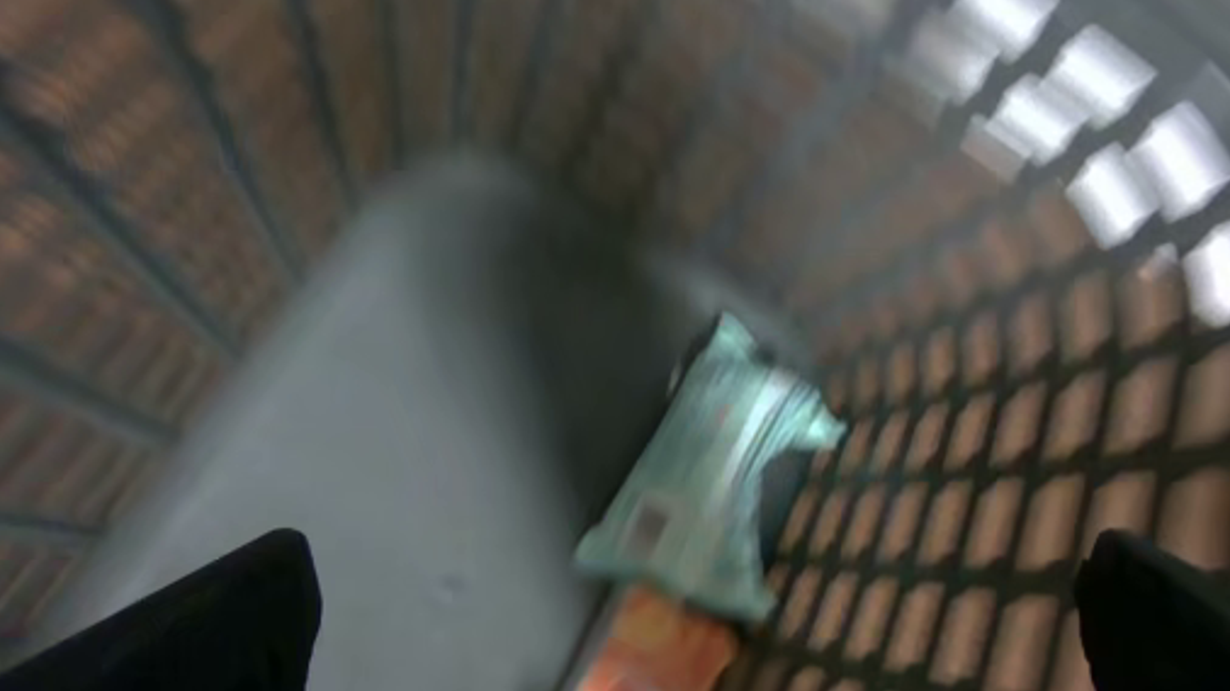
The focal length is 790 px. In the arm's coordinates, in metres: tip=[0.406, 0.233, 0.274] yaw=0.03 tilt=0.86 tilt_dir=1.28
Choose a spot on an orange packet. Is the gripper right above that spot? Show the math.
Orange packet: pixel (667, 650)
Going straight down, the gripper lands at: (466, 577)
Gap right in the picture ≈ 0.076 m
Gap up in the picture ≈ -0.026 m
Picture right, in the arm's axes = (cos(yaw), sin(yaw)) = (cos(0.03), sin(0.03)) = (1.000, 0.030)
Picture up, in the arm's axes = (-sin(yaw), cos(yaw)) = (-0.030, 1.000)
Move = gap right × picture right + gap up × picture up = 0.076 × (1.000, 0.030) + (-0.026) × (-0.030, 1.000) = (0.077, -0.024) m
Goal = tip + move = (0.406, 0.233) + (0.077, -0.024) = (0.483, 0.209) m
Distance to move = √(0.077² + (-0.024)²) = 0.081 m
Lined up (within 0.02 m)? 0.081 ≥ 0.02, so no
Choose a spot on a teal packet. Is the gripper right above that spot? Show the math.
Teal packet: pixel (672, 538)
Going straight down, the gripper lands at: (466, 577)
Gap right in the picture ≈ 0.078 m
Gap up in the picture ≈ 0.016 m
Picture right, in the arm's axes = (cos(yaw), sin(yaw)) = (cos(0.03), sin(0.03)) = (1.000, 0.030)
Picture up, in the arm's axes = (-sin(yaw), cos(yaw)) = (-0.030, 1.000)
Move = gap right × picture right + gap up × picture up = 0.078 × (1.000, 0.030) + 0.016 × (-0.030, 1.000) = (0.078, 0.018) m
Goal = tip + move = (0.406, 0.233) + (0.078, 0.018) = (0.484, 0.251) m
Distance to move = √(0.078² + 0.018²) = 0.080 m
Lined up (within 0.02 m)? 0.080 ≥ 0.02, so no
